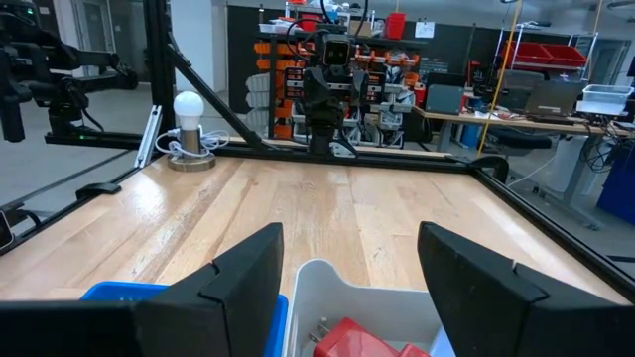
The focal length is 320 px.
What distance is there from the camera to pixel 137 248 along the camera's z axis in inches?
15.40

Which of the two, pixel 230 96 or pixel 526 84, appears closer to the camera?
pixel 526 84

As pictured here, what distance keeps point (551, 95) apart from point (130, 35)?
5479 millimetres

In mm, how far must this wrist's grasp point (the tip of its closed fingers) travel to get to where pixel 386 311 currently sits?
198

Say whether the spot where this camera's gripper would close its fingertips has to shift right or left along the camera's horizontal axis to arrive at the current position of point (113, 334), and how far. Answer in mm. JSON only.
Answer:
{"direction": "left", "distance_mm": 34}

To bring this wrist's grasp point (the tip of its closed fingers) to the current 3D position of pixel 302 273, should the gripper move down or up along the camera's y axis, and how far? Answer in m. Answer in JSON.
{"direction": "down", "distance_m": 0.054}

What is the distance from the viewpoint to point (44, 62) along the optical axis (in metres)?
0.581

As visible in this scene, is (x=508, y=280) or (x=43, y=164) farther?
(x=43, y=164)

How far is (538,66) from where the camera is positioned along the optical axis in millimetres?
4429

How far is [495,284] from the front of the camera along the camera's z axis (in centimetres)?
6.5

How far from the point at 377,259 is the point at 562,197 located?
3242 millimetres

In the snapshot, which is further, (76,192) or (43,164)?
(43,164)

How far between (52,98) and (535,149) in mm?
3462

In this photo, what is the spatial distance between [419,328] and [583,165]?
10.367 ft

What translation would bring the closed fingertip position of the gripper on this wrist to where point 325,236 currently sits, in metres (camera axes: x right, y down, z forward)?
(-0.001, 0.061, 0.344)

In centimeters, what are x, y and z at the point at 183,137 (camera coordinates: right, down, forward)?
(-27.9, -8.8, 65.3)

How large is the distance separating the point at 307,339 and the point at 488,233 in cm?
35.6

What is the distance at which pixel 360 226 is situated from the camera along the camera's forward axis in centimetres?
48.8

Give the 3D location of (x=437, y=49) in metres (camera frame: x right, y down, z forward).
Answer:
(1.700, -1.892, 4.592)

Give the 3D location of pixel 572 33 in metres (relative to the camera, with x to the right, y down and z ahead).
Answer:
(3.611, -2.093, 4.508)

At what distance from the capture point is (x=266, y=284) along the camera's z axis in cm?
8.3

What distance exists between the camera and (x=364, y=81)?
0.567 meters

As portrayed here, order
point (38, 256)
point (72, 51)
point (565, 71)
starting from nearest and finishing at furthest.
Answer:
point (38, 256) < point (72, 51) < point (565, 71)

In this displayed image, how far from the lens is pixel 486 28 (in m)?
4.534

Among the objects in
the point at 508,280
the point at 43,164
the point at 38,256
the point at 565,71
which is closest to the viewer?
the point at 508,280

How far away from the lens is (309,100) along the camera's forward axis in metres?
0.558

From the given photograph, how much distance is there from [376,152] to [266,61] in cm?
221.9
